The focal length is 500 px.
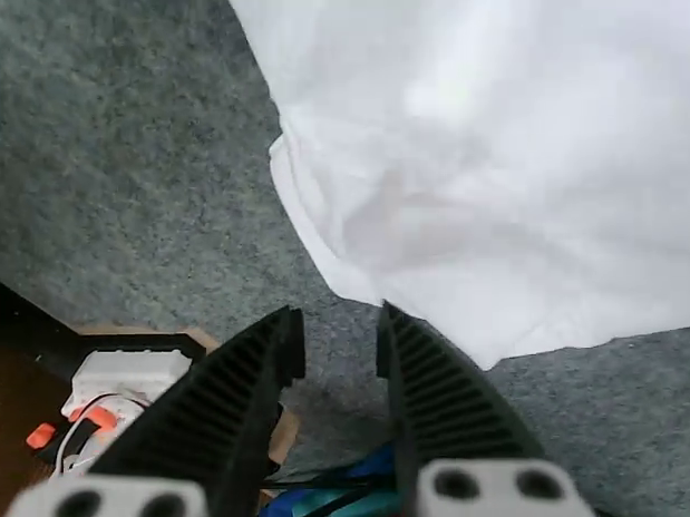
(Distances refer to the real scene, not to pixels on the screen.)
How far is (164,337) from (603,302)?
188mm

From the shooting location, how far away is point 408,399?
0.317ft

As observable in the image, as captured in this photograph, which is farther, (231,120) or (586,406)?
(586,406)

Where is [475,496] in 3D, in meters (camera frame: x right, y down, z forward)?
(0.019, 0.035, 0.076)

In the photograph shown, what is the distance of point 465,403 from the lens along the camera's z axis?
0.095 metres

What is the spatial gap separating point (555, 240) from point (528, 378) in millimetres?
71

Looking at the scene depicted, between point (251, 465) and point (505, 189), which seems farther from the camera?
point (505, 189)

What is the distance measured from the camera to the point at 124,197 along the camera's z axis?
18.7 cm

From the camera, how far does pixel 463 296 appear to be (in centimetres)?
19.6

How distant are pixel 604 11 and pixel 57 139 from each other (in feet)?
0.567

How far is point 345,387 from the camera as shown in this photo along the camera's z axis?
9.44 inches

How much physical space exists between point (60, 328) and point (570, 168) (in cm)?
23.2

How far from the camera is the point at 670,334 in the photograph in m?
0.189

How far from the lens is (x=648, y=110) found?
0.141 m

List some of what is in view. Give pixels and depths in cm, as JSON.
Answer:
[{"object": "orange detail", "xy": [105, 417], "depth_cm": 25.1}, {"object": "white shirt", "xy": [494, 147], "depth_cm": 15.4}]

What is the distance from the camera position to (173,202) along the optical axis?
18.5 centimetres

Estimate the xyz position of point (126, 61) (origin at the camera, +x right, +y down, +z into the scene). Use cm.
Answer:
(-6.6, -6.0, 15.3)

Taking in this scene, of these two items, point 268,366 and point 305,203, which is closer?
point 268,366
